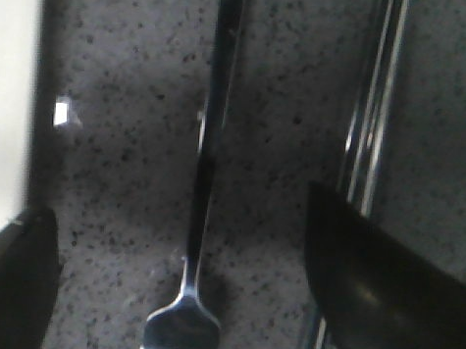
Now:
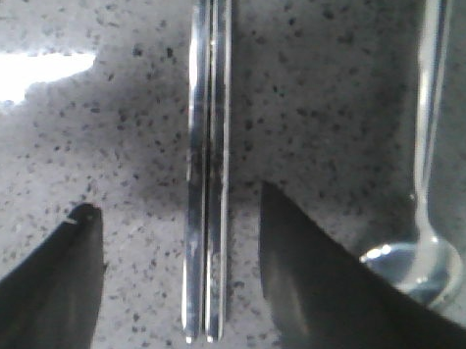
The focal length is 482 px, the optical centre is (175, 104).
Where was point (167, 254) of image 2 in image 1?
[288, 313]
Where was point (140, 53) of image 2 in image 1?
[300, 121]
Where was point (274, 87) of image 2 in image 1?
[413, 167]
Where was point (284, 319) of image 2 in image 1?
on the gripper
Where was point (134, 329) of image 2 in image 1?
out of view
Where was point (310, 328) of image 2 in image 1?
on the gripper
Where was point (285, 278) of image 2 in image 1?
on the gripper
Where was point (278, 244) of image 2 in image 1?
on the gripper
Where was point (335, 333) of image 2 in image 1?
on the gripper
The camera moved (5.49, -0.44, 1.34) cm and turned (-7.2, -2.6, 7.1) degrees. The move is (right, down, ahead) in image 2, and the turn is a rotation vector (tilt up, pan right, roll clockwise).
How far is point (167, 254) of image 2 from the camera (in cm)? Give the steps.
Match in image 1: (288, 313)
Lens distortion: small
With the camera's turn undone = (288, 313) rotated by (7.2, 2.6, -7.1) degrees = (327, 231)
Disparity in x = 327 − 167 = 160 px
Pixels from centre = 327 − 175 = 152 px
Depth = (focal length × move right − pixels from centre × move ahead) ÷ disparity = (482 × 5.49 − 152 × 1.34) ÷ 160 = (2646.18 − 203.68) ÷ 160 = 2442.5 ÷ 160 = 15.3 cm
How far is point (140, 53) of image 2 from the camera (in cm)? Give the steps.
Match in image 1: (300, 121)
Lens distortion: small
With the camera's turn undone = (300, 121) rotated by (7.2, 2.6, -7.1) degrees = (322, 43)
Disparity in x = 322 − 140 = 182 px
Pixels from centre = 322 − 175 = 147 px
Depth = (focal length × move right − pixels from centre × move ahead) ÷ disparity = (482 × 5.49 − 147 × 1.34) ÷ 182 = (2646.18 − 196.98) ÷ 182 = 2449.2 ÷ 182 = 13.5 cm
